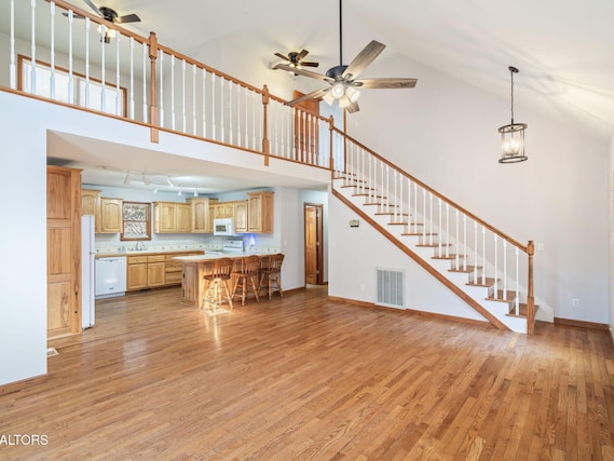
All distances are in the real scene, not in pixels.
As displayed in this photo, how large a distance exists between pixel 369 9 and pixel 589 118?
331 cm

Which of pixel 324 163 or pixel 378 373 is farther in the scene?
pixel 324 163

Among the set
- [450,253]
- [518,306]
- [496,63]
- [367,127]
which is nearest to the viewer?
[496,63]

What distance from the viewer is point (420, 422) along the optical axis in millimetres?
2487

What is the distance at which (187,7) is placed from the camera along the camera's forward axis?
508 centimetres

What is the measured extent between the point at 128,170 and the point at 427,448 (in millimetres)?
5136

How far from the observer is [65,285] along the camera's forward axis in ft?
13.8

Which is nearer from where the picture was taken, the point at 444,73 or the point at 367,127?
the point at 444,73

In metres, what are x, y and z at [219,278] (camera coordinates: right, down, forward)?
(-1.62, 0.87, 5.95)

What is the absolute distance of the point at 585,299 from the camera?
199 inches

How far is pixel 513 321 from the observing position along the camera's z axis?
4.74 metres

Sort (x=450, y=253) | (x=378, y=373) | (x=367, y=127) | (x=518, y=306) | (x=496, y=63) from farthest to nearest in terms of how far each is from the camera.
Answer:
(x=367, y=127)
(x=450, y=253)
(x=518, y=306)
(x=496, y=63)
(x=378, y=373)

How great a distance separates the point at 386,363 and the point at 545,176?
411 cm

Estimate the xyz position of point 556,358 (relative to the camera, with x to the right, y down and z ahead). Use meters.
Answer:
(2.80, 1.45, 3.78)

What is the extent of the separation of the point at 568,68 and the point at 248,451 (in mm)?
4257

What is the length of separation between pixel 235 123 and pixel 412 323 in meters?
4.76

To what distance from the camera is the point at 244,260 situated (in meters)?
6.38

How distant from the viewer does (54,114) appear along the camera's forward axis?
3.00m

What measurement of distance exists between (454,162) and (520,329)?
9.99ft

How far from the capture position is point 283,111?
23.5 feet

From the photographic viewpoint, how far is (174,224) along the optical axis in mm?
8426

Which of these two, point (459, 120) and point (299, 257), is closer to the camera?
point (459, 120)

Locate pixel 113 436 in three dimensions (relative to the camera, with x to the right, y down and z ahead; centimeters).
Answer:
(-135, 144, 223)
